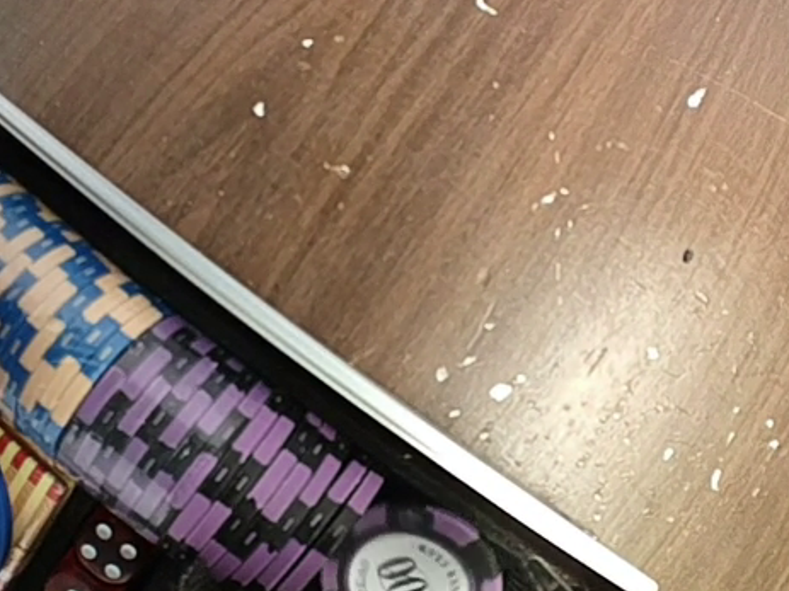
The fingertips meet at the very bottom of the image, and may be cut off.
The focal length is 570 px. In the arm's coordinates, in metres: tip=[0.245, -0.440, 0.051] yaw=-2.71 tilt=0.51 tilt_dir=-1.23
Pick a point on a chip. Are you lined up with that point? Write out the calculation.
Chip: at (414, 583)
Where the gripper would land: (357, 589)
Gap right in the picture: about 0.010 m
Gap up in the picture: about 0.004 m
Picture right, in the arm's axes = (cos(yaw), sin(yaw)) = (cos(-2.71), sin(-2.71)) = (-0.908, -0.418)
Picture up, in the arm's axes = (-sin(yaw), cos(yaw)) = (0.418, -0.908)
Move = gap right * picture right + gap up * picture up = 0.010 * (-0.908, -0.418) + 0.004 * (0.418, -0.908) = (-0.007, -0.008) m
Target = tip + move = (0.245, -0.440) + (-0.007, -0.008) = (0.238, -0.448) m
Length of the move = sqrt((-0.007)^2 + (-0.008)^2) = 0.011 m
Lined up (within 0.02 m)? 0.011 < 0.02, so yes
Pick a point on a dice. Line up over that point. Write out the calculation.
Dice: at (111, 552)
Where the gripper would land: (357, 589)
Gap right in the picture: about -0.052 m
Gap up in the picture: about -0.003 m
Picture right, in the arm's axes = (cos(yaw), sin(yaw)) = (cos(-2.71), sin(-2.71)) = (-0.908, -0.418)
Picture up, in the arm's axes = (-sin(yaw), cos(yaw)) = (0.418, -0.908)
Move = gap right * picture right + gap up * picture up = -0.052 * (-0.908, -0.418) + (-0.003) * (0.418, -0.908) = (0.046, 0.024) m
Target = tip + move = (0.245, -0.440) + (0.046, 0.024) = (0.291, -0.416) m
Length of the move = sqrt(0.046^2 + 0.024^2) = 0.052 m
Lined up before the move (within 0.02 m)? 0.052 >= 0.02, so no
